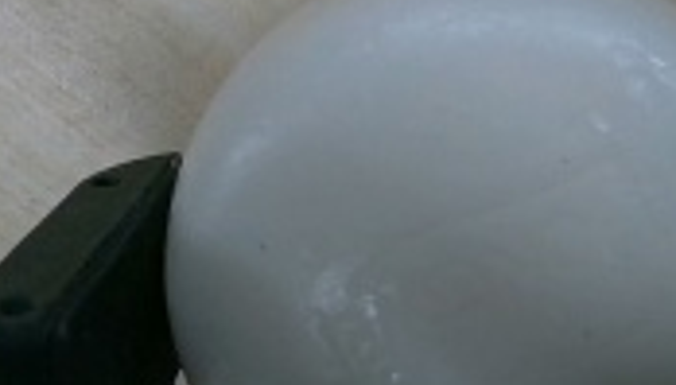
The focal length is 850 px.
distance camera the surface at (203, 83)
(in centimetres) Answer: 11.1cm
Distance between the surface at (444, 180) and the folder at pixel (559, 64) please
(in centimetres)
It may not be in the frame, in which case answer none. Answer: none
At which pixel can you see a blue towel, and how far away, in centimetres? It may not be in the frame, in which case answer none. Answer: none
please estimate depth for the surface at (141, 68)
(in centimetres) Answer: 11.1cm
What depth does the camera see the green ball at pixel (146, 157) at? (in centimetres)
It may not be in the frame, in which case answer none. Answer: none
How far is the smooth white ball at pixel (491, 262) from me, looking through this camera? (in centimetres)
It may not be in the frame, in which case answer none. Answer: 7.2cm
